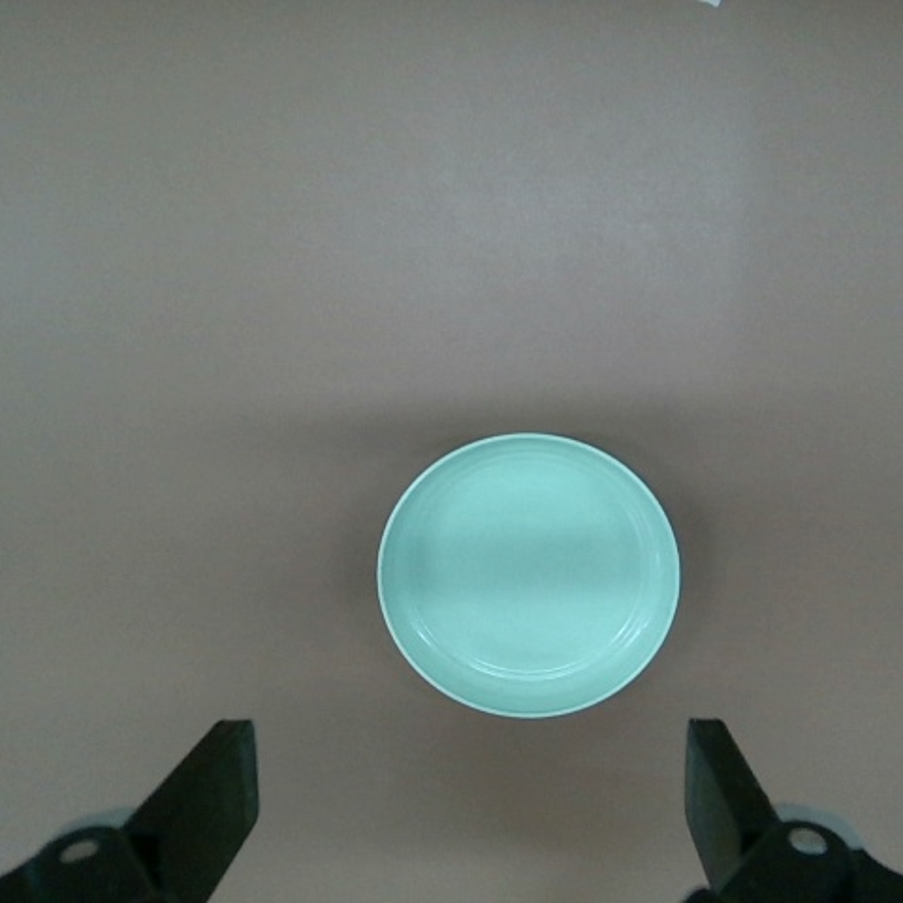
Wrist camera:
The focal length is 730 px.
Q: the green plate how wide
Reply in plain English.
A: The green plate has a width of 7.7 inches.
Q: Could you estimate how far the green plate is from the camera? Reply in plain English.
A: In this image, the depth of the green plate is roughly 19.5 inches.
